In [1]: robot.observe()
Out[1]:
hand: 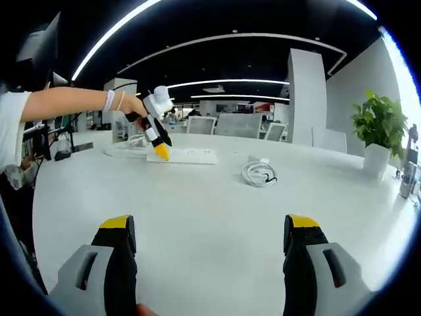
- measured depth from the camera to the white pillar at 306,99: 191.1 centimetres
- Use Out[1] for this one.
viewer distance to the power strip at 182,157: 38.3 centimetres
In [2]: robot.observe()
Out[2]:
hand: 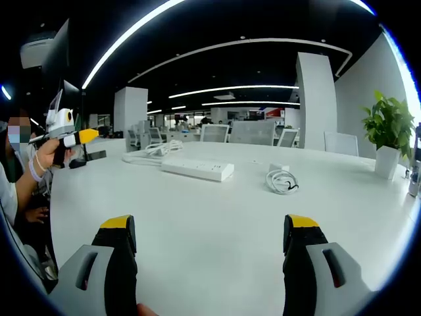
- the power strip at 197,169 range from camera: 35.5 centimetres
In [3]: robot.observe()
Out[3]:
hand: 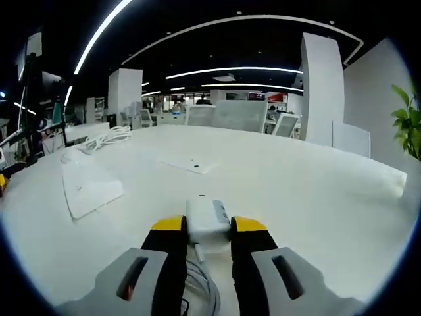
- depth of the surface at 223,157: 36.5 centimetres
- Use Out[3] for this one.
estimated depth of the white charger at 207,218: 10.3 centimetres
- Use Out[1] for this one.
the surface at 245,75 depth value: 370.2 centimetres
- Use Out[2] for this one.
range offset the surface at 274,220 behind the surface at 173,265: 7.2 centimetres
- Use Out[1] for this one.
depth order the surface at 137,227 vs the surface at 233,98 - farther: the surface at 233,98
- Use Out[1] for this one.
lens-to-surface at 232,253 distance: 11.4 centimetres
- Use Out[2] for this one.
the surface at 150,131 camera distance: 345.1 centimetres
